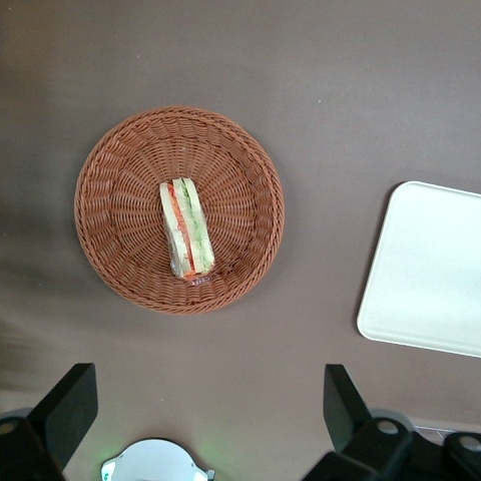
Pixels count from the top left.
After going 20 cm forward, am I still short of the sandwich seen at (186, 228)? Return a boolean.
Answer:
true
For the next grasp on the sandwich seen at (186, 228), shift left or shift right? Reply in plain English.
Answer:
To grasp the sandwich seen at (186, 228), the jaws have to slide left.
